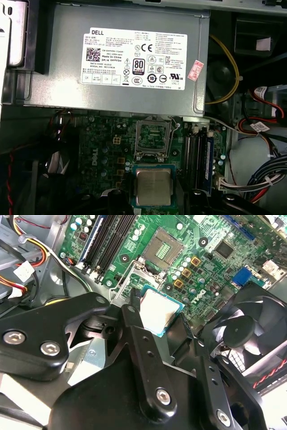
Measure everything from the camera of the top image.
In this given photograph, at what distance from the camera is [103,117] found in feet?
0.896

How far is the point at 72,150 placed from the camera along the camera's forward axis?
20.7 centimetres

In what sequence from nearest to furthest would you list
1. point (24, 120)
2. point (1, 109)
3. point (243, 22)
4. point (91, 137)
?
1. point (1, 109)
2. point (243, 22)
3. point (24, 120)
4. point (91, 137)

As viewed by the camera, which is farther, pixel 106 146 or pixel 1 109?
pixel 106 146

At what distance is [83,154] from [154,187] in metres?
0.157

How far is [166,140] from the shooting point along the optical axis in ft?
0.852

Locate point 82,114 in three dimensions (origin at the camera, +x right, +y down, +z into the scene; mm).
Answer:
(-95, 7, 275)

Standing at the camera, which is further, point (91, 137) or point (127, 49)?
point (91, 137)

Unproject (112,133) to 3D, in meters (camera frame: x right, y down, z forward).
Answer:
(-0.047, 0.037, 0.271)

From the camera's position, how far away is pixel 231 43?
5.48 inches

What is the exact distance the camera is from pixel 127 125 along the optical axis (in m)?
0.272

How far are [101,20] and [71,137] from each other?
162 millimetres

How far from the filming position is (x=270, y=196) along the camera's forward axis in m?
0.296

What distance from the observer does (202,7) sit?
0.418 ft

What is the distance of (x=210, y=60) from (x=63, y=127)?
9.53 inches

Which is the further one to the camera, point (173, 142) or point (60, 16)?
point (173, 142)

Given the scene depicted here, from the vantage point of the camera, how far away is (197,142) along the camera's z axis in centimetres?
26.7

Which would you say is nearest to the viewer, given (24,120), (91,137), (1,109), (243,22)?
(1,109)

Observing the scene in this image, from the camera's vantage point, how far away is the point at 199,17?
13.4 centimetres

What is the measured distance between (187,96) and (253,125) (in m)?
0.132

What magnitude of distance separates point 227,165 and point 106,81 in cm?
25.3

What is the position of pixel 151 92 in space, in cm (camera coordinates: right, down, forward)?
(0.6, -1.3, 13.2)

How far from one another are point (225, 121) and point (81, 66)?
0.737 ft
